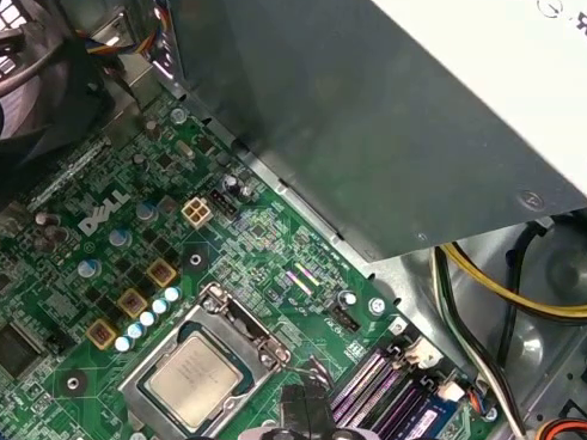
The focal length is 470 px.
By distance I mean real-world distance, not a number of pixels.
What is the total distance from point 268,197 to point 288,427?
0.12 meters

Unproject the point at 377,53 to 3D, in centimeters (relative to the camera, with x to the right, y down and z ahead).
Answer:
(1.9, -3.7, 10.6)

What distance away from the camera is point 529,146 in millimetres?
93

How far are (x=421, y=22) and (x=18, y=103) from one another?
134 millimetres

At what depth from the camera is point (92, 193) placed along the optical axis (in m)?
0.22

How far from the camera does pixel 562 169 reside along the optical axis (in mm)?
93

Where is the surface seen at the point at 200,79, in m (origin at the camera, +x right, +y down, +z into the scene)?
(-0.042, -0.063, 0.211)

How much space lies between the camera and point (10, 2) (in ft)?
0.47

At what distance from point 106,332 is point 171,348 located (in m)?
0.03

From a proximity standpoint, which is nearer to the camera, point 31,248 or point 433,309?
point 31,248

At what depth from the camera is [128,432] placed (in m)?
0.20

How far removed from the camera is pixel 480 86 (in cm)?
9.3

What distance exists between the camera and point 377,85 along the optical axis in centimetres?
11.5

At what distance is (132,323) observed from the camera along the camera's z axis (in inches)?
8.23

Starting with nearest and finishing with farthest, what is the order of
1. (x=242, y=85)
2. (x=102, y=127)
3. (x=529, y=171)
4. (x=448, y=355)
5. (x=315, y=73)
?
(x=529, y=171) < (x=315, y=73) < (x=242, y=85) < (x=102, y=127) < (x=448, y=355)

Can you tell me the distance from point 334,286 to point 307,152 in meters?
0.07

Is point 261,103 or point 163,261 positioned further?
point 163,261

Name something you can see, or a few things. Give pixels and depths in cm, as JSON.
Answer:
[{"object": "green motherboard", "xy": [61, 283], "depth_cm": 20.9}]
